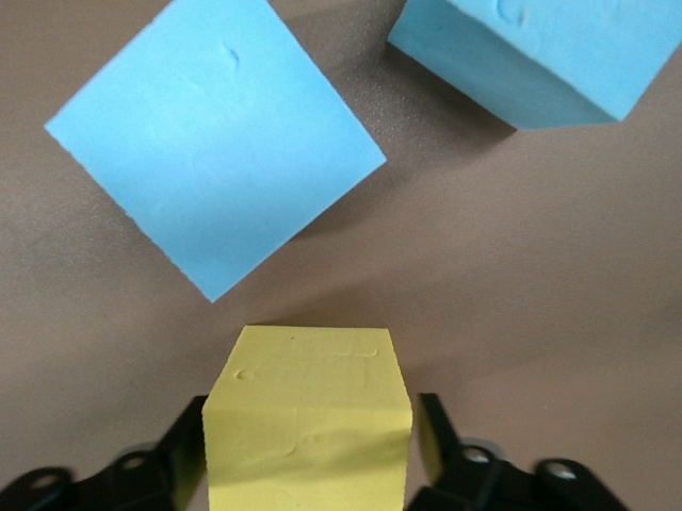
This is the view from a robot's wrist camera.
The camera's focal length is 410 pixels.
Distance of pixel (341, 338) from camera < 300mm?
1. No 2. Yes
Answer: 2.
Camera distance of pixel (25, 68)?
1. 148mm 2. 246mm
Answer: 1.
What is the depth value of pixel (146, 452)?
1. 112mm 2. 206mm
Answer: 1.
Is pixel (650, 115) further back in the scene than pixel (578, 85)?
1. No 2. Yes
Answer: 2.
